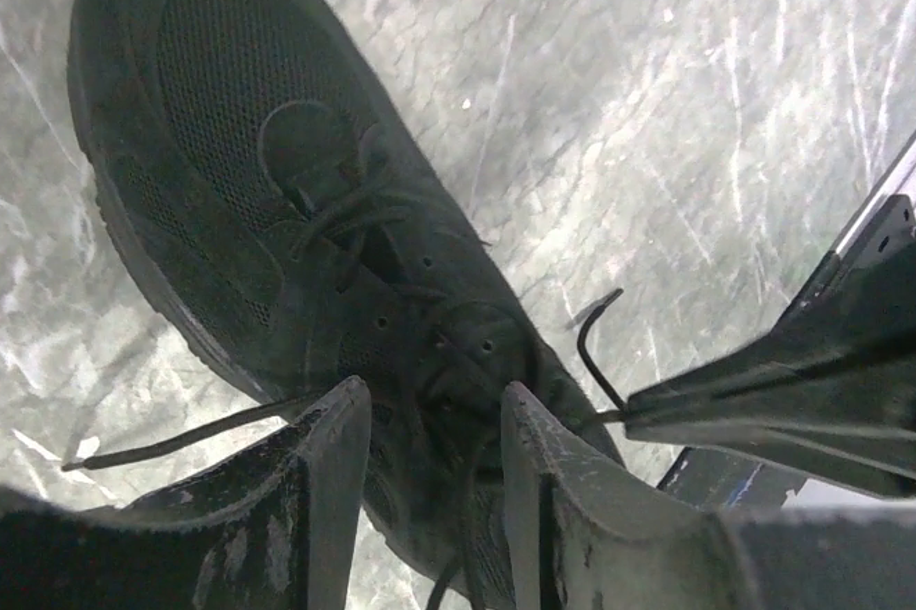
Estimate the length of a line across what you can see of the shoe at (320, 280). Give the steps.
Real size ~ 9.9 cm
Opposite edges: (202, 359), (450, 196)
Apparent size = sqrt((450 - 202)**2 + (359 - 196)**2) = 297 px
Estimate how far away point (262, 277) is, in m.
0.17
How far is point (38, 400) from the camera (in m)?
0.20
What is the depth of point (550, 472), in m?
0.09
